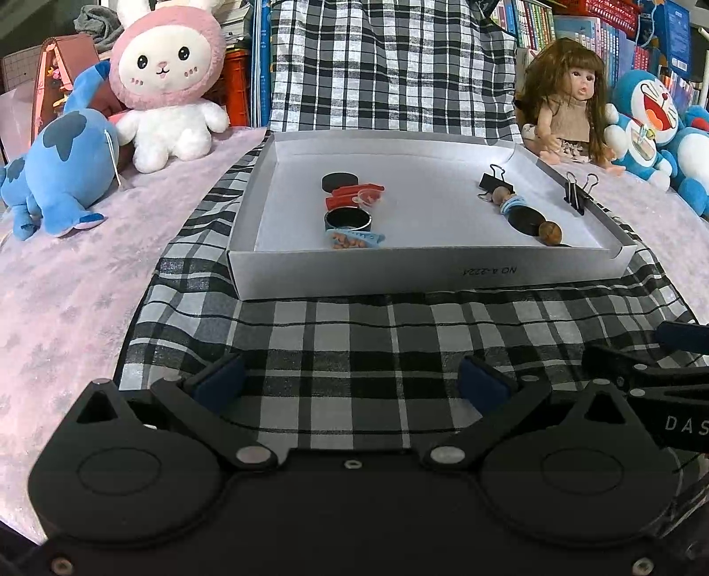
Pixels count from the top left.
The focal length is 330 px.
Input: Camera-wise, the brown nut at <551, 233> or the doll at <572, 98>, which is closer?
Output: The brown nut, it seems.
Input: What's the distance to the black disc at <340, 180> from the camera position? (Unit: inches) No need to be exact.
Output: That's 11 inches.
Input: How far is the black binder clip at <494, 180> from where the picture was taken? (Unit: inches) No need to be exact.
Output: The camera is 12 inches from the black binder clip at <494, 180>.
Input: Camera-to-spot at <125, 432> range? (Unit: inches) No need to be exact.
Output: Its depth is about 2 inches.
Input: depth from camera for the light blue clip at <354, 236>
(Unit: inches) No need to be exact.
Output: 8 inches.
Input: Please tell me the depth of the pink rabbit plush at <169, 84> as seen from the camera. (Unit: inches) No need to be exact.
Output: Around 12 inches.
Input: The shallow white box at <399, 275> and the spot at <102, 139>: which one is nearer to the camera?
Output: Going with the shallow white box at <399, 275>.
